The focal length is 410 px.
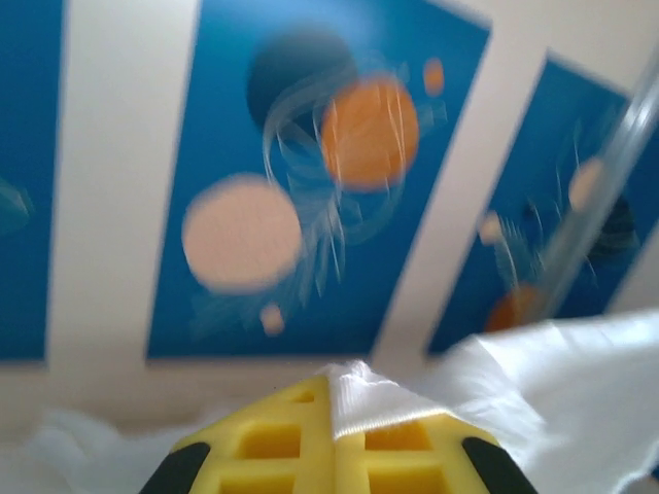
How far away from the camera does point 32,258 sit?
492 millimetres

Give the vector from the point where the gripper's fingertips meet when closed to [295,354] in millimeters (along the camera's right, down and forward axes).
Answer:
(-64, 156, 622)

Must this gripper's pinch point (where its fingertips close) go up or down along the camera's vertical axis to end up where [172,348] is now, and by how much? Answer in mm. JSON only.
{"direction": "down", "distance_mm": 122}

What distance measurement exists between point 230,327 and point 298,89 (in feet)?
1.222

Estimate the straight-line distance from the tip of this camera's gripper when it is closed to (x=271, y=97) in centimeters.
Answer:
48.8

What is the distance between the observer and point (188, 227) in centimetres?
55.0

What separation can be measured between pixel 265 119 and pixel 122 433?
54.4 cm

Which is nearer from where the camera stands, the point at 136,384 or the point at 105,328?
the point at 105,328

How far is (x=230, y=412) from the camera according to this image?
71.6 centimetres

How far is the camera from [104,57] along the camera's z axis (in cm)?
43.5

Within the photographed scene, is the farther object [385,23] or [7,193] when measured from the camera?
[385,23]

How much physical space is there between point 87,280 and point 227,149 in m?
0.252

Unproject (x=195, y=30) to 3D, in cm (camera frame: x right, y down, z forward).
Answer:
(-15.3, -24.6, 45.6)

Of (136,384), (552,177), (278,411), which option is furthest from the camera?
(552,177)

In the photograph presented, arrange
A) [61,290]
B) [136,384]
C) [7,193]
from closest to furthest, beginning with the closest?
[7,193] < [61,290] < [136,384]

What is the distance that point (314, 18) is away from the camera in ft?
1.634

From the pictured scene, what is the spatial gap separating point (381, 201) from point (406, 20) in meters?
0.258

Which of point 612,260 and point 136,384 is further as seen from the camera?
point 612,260

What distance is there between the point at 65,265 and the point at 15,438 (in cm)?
29.2

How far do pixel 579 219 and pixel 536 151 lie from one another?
219 millimetres

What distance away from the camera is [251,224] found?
58.2cm

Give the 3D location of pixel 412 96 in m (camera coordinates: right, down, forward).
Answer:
(0.121, -0.221, 0.593)

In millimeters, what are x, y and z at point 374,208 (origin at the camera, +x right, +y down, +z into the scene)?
(71, -61, 651)

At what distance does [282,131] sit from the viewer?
1.782 ft

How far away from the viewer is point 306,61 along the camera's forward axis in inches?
20.31

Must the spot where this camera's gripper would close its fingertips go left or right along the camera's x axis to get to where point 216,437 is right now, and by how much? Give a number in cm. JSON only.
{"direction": "left", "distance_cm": 2.0}

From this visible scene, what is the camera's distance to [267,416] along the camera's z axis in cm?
7.2
